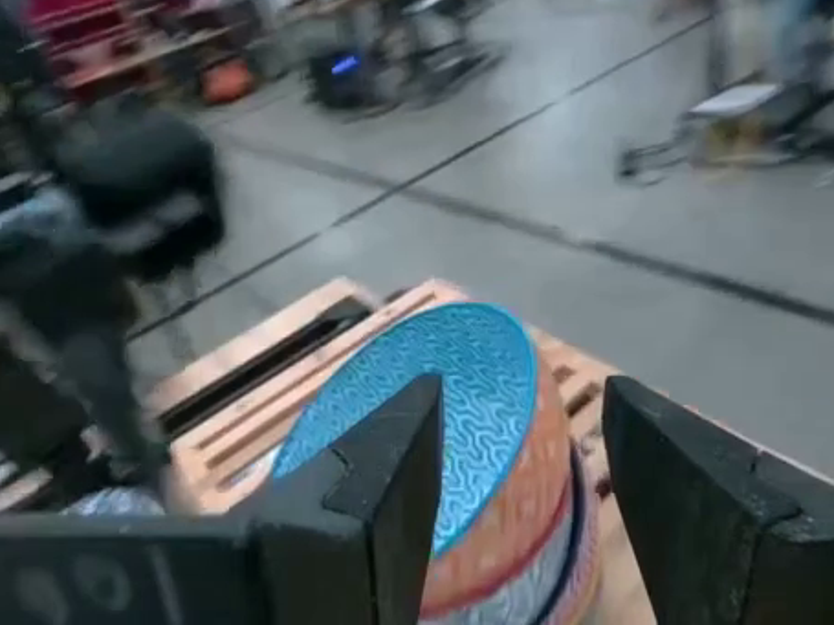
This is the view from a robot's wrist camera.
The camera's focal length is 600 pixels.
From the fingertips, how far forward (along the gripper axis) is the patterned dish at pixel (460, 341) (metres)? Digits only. 0.118
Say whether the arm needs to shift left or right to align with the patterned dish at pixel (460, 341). left
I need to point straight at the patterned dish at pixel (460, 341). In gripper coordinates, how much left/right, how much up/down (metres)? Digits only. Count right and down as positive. (-0.015, 0.043)
